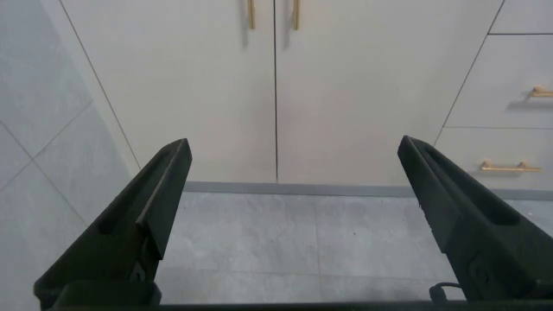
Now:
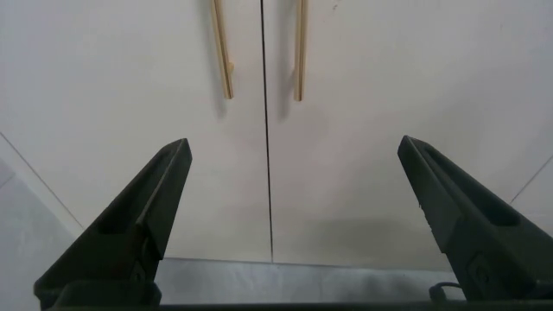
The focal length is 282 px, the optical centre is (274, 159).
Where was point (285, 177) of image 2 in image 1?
[287, 96]
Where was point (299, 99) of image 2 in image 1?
[296, 28]
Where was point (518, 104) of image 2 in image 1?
[435, 35]
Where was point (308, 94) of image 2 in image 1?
[302, 29]
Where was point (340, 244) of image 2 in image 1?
[328, 161]
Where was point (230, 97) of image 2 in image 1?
[252, 27]
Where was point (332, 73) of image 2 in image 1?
[316, 13]
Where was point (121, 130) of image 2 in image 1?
[178, 57]
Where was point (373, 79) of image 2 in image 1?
[342, 17]
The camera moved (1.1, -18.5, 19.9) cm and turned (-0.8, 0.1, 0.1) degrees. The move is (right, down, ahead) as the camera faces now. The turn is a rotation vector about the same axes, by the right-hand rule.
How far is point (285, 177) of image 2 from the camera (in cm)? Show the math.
Match in image 1: (287, 96)
Lens distortion: small
Without the rotation = (287, 96) rotated by (0.8, -0.1, -0.1) degrees = (286, 92)
Shift in y = 92 - 177 = -85 px
Pixels from centre = 92 - 159 = -67 px
Depth = (focal length · move down - pixels from centre · move ahead) / shift = (282 · (-18.5) - (-67) · 19.9) / (-85) = (-5217 - (-1333.3)) / (-85) = -3883.7 / (-85) = 45.7 cm
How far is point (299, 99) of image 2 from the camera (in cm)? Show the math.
Match in image 1: (296, 28)
Lens distortion: small
Without the rotation = (296, 28) rotated by (0.8, -0.1, -0.1) degrees = (295, 23)
Shift in y = 23 - 99 = -76 px
Pixels from centre = 23 - 159 = -136 px
Depth = (focal length · move down - pixels from centre · move ahead) / shift = (282 · (-18.5) - (-136) · 19.9) / (-76) = (-5217 - (-2706.4)) / (-76) = -2510.6 / (-76) = 33.0 cm
